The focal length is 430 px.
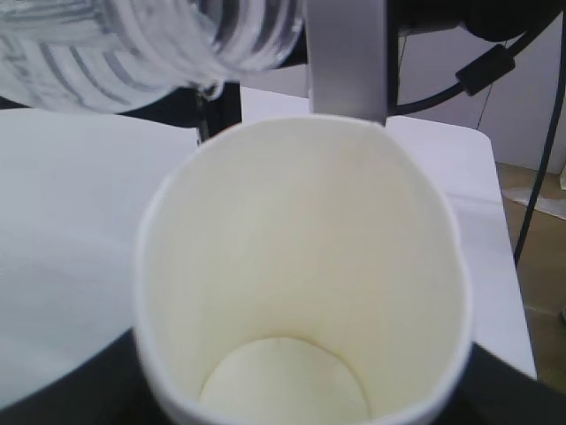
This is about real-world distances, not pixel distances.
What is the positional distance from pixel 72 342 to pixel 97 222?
106 mm

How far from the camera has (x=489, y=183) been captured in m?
0.408

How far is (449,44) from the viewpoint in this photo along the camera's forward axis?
5.709ft

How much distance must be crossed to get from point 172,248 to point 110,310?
0.192 meters

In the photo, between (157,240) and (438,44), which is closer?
(157,240)

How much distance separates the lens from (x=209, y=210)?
9.4cm

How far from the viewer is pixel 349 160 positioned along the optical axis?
0.329 ft

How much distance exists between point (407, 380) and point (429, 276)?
23mm

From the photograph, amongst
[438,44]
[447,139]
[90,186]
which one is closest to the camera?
[90,186]

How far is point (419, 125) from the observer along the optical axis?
0.512 m

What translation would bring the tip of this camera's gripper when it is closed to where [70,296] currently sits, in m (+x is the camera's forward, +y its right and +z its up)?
(0.138, -0.127, -0.026)

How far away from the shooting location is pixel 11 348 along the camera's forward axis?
22.7 cm

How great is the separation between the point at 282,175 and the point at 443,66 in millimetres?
1886

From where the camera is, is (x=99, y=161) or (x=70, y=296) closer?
(x=70, y=296)

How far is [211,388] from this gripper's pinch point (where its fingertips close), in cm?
3.1

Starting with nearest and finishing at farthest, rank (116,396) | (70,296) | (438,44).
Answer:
(116,396) → (70,296) → (438,44)

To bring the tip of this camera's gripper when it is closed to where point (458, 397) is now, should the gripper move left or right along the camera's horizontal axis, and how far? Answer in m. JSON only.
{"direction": "right", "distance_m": 0.025}

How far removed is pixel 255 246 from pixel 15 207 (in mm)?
287

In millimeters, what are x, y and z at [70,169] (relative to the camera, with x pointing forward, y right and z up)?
(376, -183, 25)

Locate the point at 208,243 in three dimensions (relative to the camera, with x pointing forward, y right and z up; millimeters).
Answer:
(98, -17, -10)

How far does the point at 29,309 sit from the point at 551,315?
1.437 meters

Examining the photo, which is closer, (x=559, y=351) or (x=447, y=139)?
(x=447, y=139)

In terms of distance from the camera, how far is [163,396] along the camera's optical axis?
7.9cm

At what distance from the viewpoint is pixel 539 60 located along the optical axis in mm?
1726

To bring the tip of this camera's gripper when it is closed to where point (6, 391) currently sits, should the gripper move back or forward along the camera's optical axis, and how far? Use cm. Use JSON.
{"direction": "forward", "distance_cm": 8.6}

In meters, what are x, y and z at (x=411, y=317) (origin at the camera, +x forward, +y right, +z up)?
(0.092, 0.027, -0.025)

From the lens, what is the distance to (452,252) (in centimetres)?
8.1
